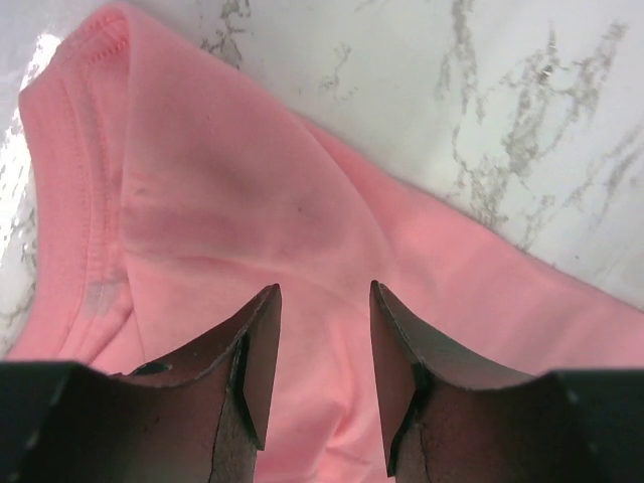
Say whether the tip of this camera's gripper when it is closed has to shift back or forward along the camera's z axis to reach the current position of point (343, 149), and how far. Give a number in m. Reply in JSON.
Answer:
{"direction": "forward", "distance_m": 0.021}

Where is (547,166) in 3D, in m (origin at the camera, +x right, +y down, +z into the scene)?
(0.128, -0.045, 0.228)

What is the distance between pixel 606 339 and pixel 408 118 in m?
0.324

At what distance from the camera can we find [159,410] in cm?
4.6

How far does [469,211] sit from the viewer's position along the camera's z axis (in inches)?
8.63

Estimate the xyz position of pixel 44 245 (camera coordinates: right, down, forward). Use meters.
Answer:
(-0.102, 0.001, 0.141)

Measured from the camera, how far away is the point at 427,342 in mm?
88

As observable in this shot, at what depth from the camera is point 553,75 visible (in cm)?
20.1

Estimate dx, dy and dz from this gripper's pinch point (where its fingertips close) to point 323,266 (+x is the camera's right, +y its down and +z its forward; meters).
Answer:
(0.000, -0.009, 0.015)

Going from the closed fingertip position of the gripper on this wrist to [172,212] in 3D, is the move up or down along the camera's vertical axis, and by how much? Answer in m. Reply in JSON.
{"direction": "up", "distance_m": 0.028}

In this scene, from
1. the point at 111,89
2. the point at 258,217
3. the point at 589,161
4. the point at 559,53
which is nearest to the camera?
the point at 111,89

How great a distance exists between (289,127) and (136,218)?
64 mm

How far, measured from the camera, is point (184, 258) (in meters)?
0.140

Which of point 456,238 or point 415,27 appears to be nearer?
point 415,27

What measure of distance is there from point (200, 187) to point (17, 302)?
0.084 meters

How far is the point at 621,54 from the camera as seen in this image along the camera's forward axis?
0.213 m

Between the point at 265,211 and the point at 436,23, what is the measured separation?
10.7cm

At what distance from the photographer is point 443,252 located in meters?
0.216

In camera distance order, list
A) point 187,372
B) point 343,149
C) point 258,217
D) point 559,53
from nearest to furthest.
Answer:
point 187,372 → point 258,217 → point 343,149 → point 559,53

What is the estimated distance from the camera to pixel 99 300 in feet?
0.508

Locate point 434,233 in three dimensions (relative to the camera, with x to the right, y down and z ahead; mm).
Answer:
(56, -5, 208)

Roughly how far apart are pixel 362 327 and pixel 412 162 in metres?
0.082

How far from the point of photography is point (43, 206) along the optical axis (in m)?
0.135

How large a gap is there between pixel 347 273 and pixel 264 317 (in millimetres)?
68

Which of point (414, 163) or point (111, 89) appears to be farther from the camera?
point (414, 163)

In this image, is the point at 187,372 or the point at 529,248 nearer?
the point at 187,372

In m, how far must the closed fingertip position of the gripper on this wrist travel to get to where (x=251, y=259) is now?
0.030
